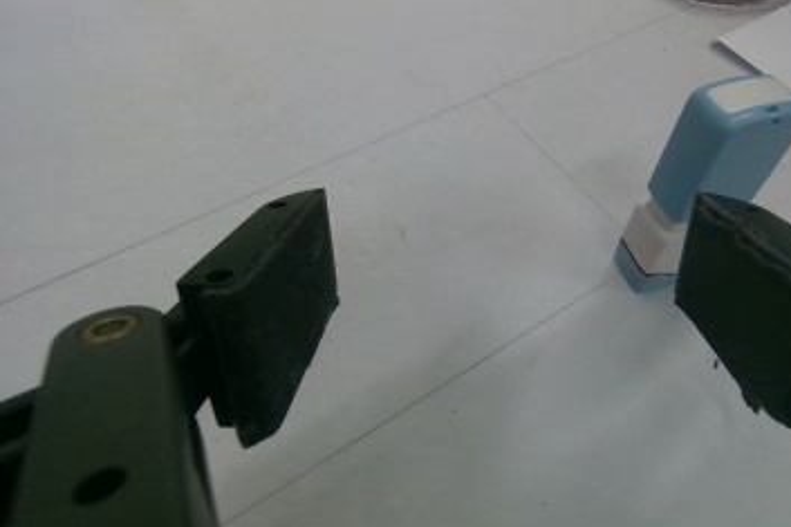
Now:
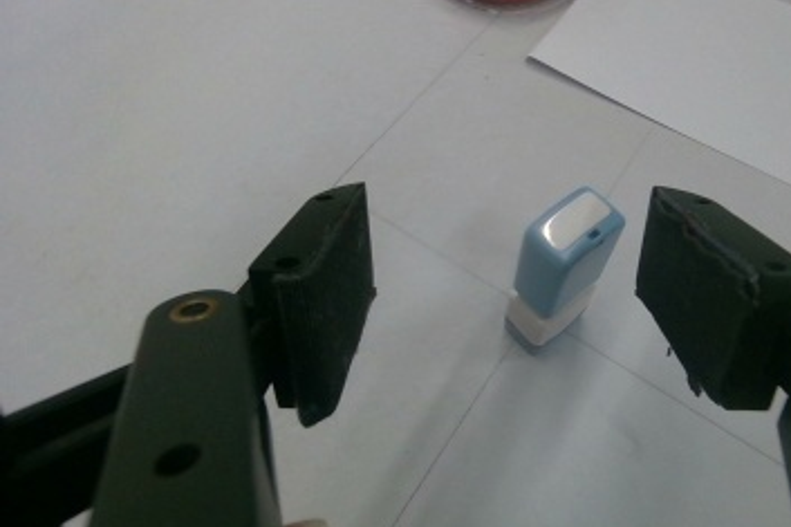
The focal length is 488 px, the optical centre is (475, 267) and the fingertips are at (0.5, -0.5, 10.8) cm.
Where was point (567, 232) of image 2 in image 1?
[740, 100]
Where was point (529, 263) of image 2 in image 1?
[682, 134]
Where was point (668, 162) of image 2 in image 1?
out of view
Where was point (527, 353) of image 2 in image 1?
[630, 288]
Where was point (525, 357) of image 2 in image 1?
[627, 294]
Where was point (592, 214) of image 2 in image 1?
[771, 94]
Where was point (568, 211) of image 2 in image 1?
[740, 85]
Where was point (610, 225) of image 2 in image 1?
out of view
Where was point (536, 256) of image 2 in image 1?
[696, 117]
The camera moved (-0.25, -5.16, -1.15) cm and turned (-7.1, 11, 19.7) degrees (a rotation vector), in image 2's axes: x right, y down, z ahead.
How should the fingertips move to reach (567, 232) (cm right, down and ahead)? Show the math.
In image 1: (740, 100)
Lens distortion: small
With the camera's turn undone = (740, 100) rotated by (7.1, -11, -19.7) degrees = (564, -20)
Shift in y = -20 - 232 = -252 px
Pixels from centre = -20 - 267 = -287 px
Depth = (focal length * move down - pixels from centre * move ahead) / shift = (488 * (-5.16) - (-287) * (-1.15)) / (-252) = (-2518.08 - 330.05) / (-252) = -2848.13 / (-252) = 11.3 cm
Right of the camera = (x - centre x) * depth / focal length = (567 - 475) * 11.3 / 488 = 2.1 cm
Down from the camera = (y - centre y) * depth / focal length = (232 - 267) * 11.3 / 488 = -0.8 cm
Offset = (right, down, depth) - fingertips = (2.1, -0.8, 11.3) - (0.5, -0.5, 10.8) = (1.6, -0.3, 0.5) cm
Would closing now pinch that exact spot? maybe
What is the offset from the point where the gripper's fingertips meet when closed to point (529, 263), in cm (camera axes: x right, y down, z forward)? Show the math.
In image 1: (682, 134)
Lens distortion: small
With the camera's turn undone = (682, 134) rotated by (7.1, -11, -19.7) degrees = (522, 29)
Shift in y = 29 - 263 = -234 px
Pixels from centre = 29 - 267 = -238 px
Depth = (focal length * move down - pixels from centre * move ahead) / shift = (488 * (-5.16) - (-238) * (-1.15)) / (-234) = (-2518.08 - 273.7) / (-234) = -2791.78 / (-234) = 11.9 cm
Right of the camera = (x - centre x) * depth / focal length = (529 - 475) * 11.9 / 488 = 1.3 cm
Down from the camera = (y - centre y) * depth / focal length = (263 - 267) * 11.9 / 488 = -0.1 cm
Offset = (right, down, depth) - fingertips = (1.3, -0.1, 11.9) - (0.5, -0.5, 10.8) = (0.8, 0.4, 1.1) cm
Would closing now pinch that exact spot? maybe
